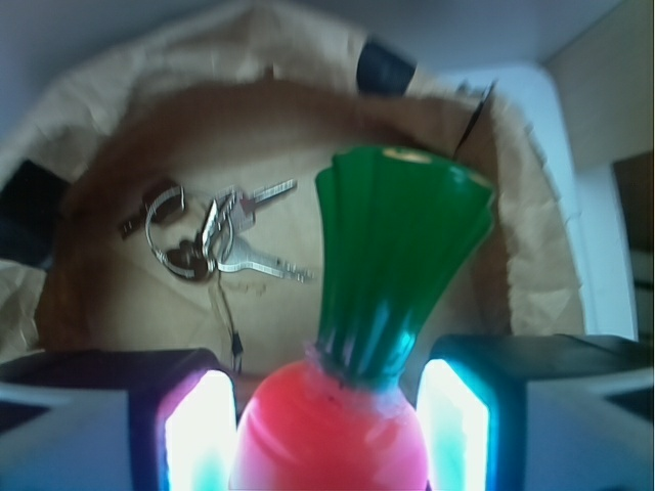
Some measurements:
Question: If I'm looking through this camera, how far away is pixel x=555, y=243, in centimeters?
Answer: Approximately 11.1 cm.

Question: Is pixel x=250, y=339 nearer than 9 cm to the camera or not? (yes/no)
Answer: no

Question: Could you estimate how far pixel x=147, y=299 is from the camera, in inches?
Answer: Approximately 7.9 in.

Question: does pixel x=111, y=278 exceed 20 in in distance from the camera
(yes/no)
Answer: no

